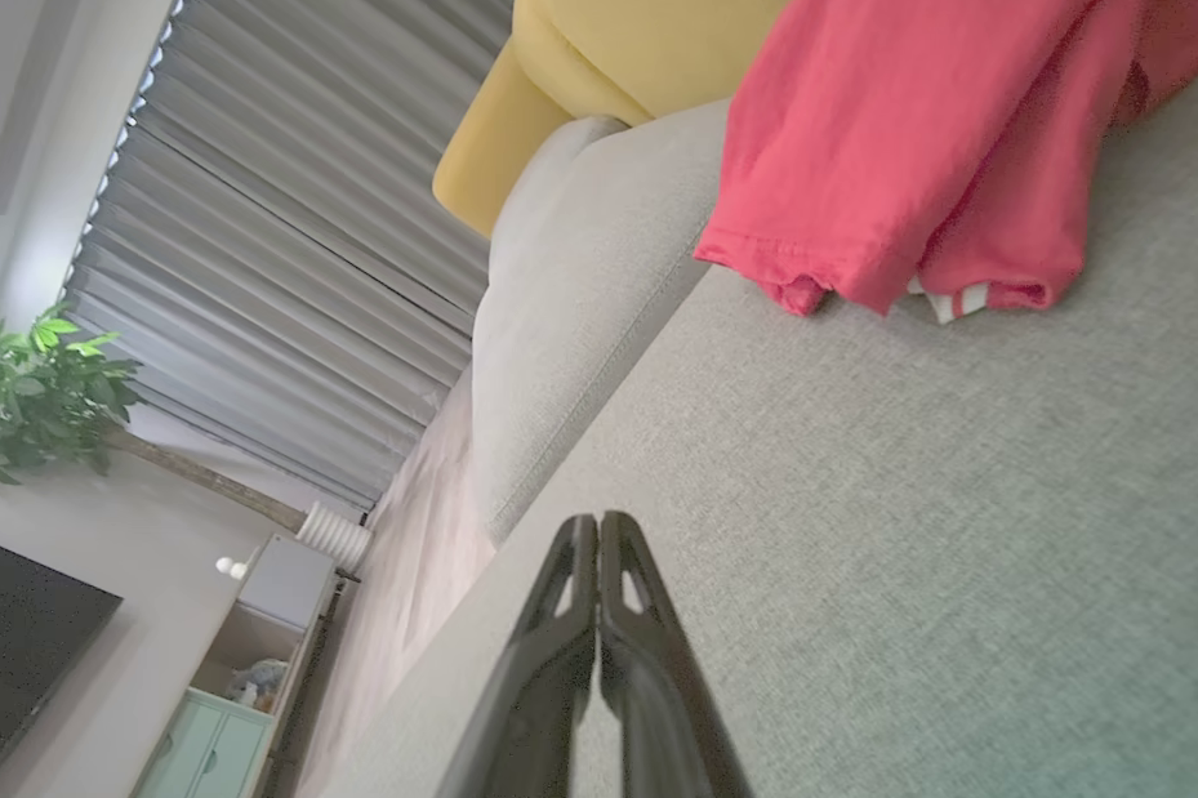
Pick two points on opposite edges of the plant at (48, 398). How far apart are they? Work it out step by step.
True size ~ 78.0 cm
Edge pixels: (5, 484), (83, 331)
Size in the image = sqrt((83 - 5)**2 + (484 - 331)**2) = 172 px
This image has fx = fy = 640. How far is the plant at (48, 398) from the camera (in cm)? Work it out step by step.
Depth = focal length * true size / size in the image = 640 * 78.0 / 172 = 290.2 cm
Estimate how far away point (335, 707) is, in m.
2.29
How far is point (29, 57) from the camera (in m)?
2.57
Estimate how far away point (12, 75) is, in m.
2.54
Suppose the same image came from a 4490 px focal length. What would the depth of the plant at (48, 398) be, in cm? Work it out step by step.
Depth = focal length * true size / size in the image = 4490 * 78.0 / 172 = 2036.2 cm
